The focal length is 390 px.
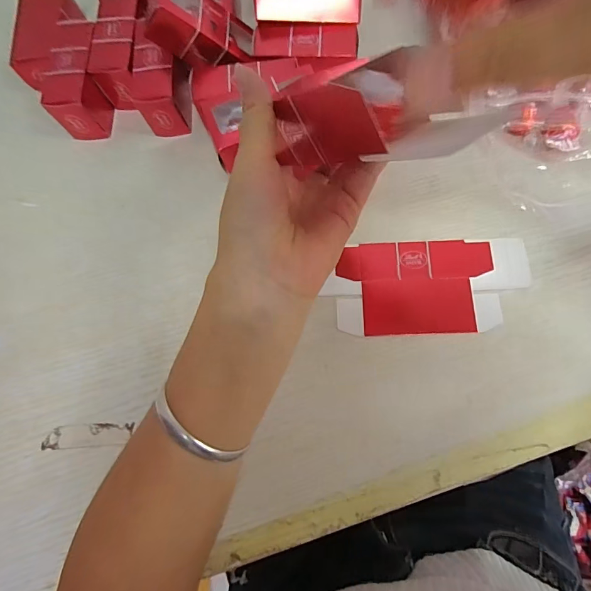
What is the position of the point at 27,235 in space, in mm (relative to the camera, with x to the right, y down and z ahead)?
(-221, -50, 339)

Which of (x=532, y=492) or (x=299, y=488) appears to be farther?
(x=532, y=492)

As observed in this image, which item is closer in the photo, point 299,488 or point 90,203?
point 299,488

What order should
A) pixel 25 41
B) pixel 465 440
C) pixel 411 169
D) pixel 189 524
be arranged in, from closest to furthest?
pixel 189 524
pixel 465 440
pixel 411 169
pixel 25 41

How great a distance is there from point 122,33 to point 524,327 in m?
0.427

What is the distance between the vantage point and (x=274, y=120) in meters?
0.191

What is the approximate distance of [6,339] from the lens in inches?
13.16

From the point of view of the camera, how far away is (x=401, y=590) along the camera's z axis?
0.288 meters

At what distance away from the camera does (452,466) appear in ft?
0.891

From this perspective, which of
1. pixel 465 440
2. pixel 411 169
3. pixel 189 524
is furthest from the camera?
pixel 411 169

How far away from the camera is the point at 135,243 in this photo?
1.158 feet

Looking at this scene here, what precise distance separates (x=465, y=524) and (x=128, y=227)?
418mm

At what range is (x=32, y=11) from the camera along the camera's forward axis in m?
0.385

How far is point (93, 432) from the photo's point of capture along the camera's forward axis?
1.011 ft

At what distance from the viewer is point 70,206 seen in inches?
13.82

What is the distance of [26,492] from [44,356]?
0.098 m

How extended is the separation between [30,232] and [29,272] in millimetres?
33

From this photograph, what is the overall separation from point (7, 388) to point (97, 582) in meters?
0.195

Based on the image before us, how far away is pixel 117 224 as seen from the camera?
354 millimetres

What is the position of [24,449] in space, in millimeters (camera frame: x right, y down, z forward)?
(-202, 116, 313)

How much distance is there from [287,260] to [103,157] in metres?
0.287

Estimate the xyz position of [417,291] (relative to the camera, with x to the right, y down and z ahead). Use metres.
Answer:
(0.100, -0.004, 0.307)

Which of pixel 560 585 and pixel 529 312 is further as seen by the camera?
pixel 560 585
